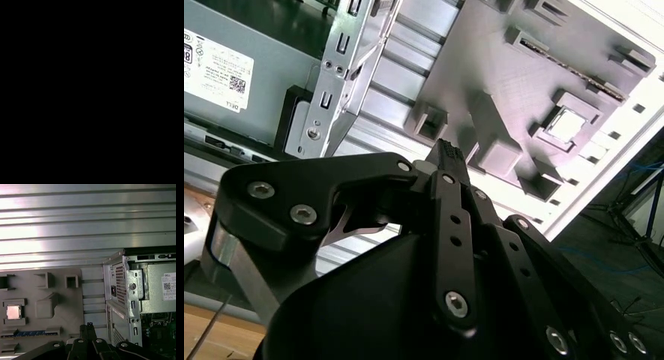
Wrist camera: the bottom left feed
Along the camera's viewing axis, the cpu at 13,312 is 34.3 cm out.
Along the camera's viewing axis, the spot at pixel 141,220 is 40.4 cm out.
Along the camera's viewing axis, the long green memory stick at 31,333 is 34.2 cm out.
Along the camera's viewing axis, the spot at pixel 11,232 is 37.4 cm out.
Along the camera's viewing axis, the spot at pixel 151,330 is 37.1 cm out.
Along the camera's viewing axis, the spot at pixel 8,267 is 36.8 cm out.
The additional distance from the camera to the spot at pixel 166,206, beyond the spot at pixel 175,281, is 17.7 cm.
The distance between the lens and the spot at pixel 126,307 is 21.9 cm.
